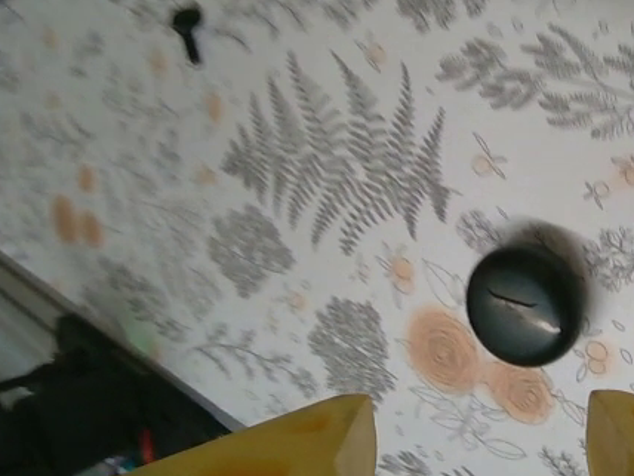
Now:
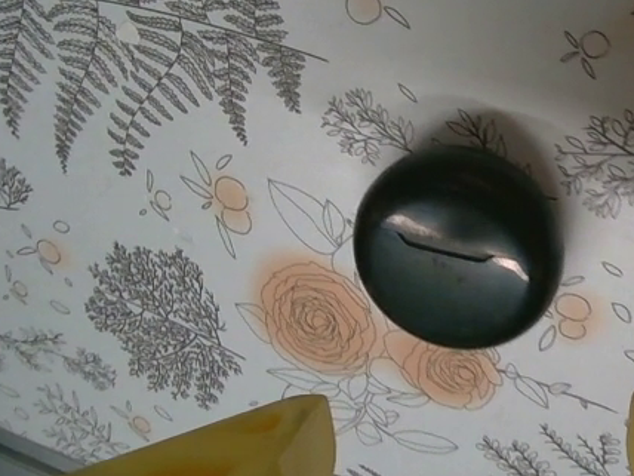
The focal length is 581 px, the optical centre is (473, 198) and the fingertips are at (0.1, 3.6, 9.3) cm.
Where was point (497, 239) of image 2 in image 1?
[541, 295]
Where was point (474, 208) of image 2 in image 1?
[531, 276]
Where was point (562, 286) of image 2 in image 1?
[588, 335]
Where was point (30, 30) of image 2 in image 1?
[312, 173]
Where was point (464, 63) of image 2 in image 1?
[533, 197]
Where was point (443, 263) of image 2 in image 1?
[511, 307]
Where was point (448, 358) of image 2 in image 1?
[521, 384]
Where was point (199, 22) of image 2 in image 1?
[398, 172]
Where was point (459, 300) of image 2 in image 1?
[519, 332]
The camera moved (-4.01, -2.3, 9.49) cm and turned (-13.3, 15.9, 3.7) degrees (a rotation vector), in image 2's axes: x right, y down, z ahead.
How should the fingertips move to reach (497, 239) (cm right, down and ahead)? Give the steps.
Match in image 1: (541, 295)
Lens distortion: small
Without the rotation = (541, 295) rotated by (13.3, -15.9, -3.7) degrees = (380, 159)
Disparity in x = 380 − 497 = -117 px
Pixels from centre = 380 − 473 = -93 px
Depth = (focal length × move right − pixels from centre × move ahead) / disparity = (581 × (-4.01) − (-93) × 9.49) / (-117) = (-2329.81 − (-882.57)) / (-117) = -1447.24 / (-117) = 12.4 cm
Right of the camera = (x − centre x) × depth / focal length = (497 − 473) × 12.4 / 581 = 0.5 cm
Down from the camera = (y − centre y) × depth / focal length = (239 − 198) × 12.4 / 581 = 0.9 cm
Offset = (right, down, depth) − fingertips = (0.5, 0.9, 12.4) − (0.1, 3.6, 9.3) = (0.4, -2.7, 3.1) cm
Is that point where the fingertips would close? no
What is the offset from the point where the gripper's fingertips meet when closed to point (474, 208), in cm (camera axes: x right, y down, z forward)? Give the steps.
Match in image 1: (531, 276)
Lens distortion: small
Without the rotation = (531, 276) rotated by (13.3, -15.9, -3.7) degrees = (368, 141)
Disparity in x = 368 − 474 = -106 px
Pixels from centre = 368 − 473 = -105 px
Depth = (focal length × move right − pixels from centre × move ahead) / disparity = (581 × (-4.01) − (-105) × 9.49) / (-106) = (-2329.81 − (-996.45)) / (-106) = -1333.36 / (-106) = 12.6 cm
Right of the camera = (x − centre x) × depth / focal length = (474 − 473) × 12.6 / 581 = 0.0 cm
Down from the camera = (y − centre y) × depth / focal length = (208 − 198) × 12.6 / 581 = 0.2 cm
Offset = (right, down, depth) − fingertips = (0.0, 0.2, 12.6) − (0.1, 3.6, 9.3) = (-0.1, -3.4, 3.3) cm
Is that point where the fingertips would close? no
